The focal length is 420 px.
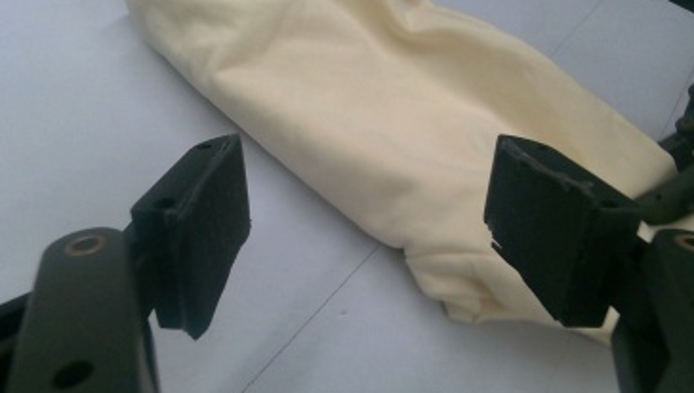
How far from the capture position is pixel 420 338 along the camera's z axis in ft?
0.570

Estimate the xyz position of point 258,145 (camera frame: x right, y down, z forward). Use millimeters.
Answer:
(-45, -25, 210)

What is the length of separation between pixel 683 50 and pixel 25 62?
48.0 centimetres

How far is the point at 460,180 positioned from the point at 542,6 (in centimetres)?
25.0

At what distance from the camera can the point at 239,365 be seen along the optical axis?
0.502 ft

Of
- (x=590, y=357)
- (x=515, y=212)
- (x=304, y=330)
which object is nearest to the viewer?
(x=515, y=212)

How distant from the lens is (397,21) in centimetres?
23.0

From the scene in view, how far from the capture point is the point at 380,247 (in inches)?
7.63

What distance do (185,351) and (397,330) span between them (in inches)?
3.31

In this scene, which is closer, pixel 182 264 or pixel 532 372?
pixel 182 264

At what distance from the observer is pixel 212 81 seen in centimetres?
19.6

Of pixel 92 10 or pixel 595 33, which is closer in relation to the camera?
pixel 92 10

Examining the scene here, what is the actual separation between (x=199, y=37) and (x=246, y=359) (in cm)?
15.2

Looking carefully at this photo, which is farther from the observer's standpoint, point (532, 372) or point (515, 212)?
point (532, 372)

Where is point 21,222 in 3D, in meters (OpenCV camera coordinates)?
(-0.132, 0.011, 0.165)

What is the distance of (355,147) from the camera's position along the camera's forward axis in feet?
0.602

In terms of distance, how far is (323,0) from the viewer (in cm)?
22.1

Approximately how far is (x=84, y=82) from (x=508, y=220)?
21.4 centimetres

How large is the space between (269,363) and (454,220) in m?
0.095

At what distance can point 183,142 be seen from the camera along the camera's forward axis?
203 mm

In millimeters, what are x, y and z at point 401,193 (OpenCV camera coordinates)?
(24, -1, 182)

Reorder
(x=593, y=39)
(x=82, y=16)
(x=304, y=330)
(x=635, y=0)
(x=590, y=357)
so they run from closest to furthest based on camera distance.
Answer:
(x=304, y=330), (x=590, y=357), (x=82, y=16), (x=593, y=39), (x=635, y=0)

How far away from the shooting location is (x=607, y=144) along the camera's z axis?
0.220 meters
